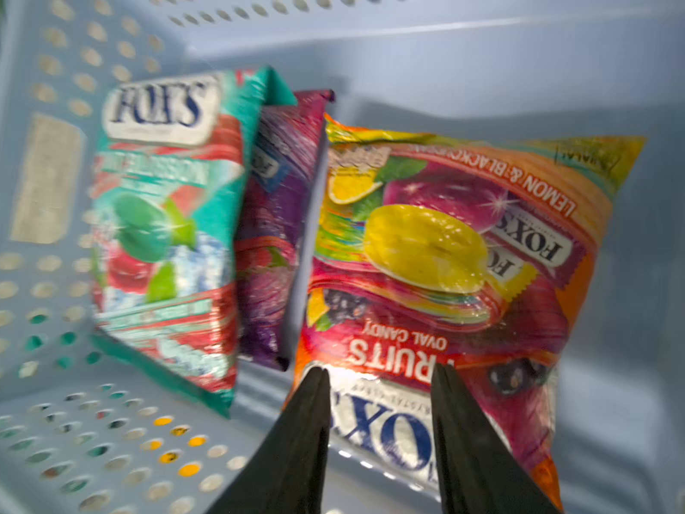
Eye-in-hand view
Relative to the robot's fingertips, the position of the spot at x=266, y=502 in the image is lower.
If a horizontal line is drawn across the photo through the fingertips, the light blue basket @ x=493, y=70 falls above it.
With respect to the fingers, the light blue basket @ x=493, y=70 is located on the right.
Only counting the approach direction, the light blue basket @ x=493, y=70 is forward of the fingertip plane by 0.111 metres.
